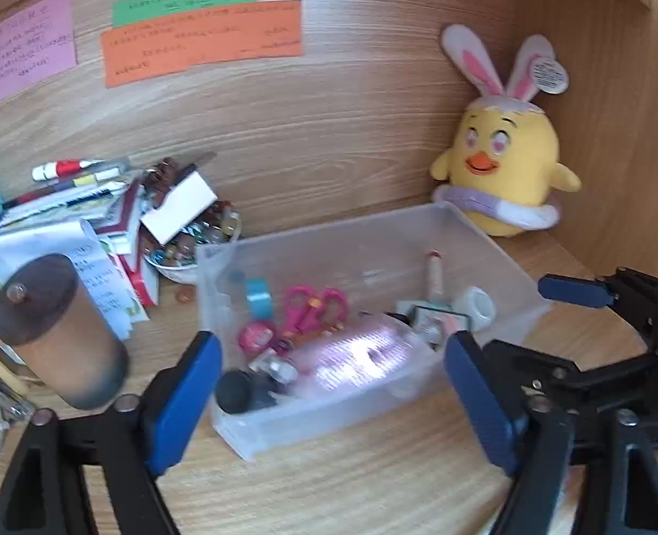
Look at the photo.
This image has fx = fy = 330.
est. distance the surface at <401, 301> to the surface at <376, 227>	8 centimeters
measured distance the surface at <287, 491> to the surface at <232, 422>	8 centimeters
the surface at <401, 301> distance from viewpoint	31 centimeters
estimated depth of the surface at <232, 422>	16 centimeters
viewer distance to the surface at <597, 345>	27 centimeters
